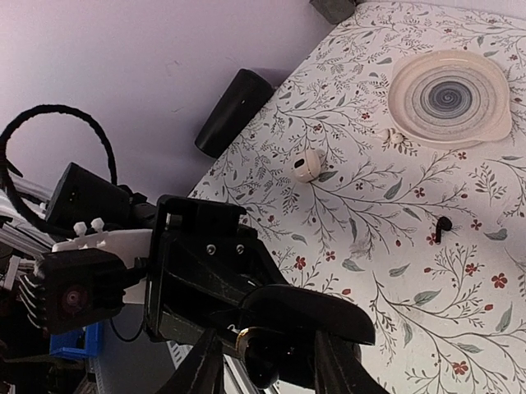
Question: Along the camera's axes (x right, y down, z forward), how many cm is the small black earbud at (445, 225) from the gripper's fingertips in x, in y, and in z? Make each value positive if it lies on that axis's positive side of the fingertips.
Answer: (19.9, -1.9, 17.2)

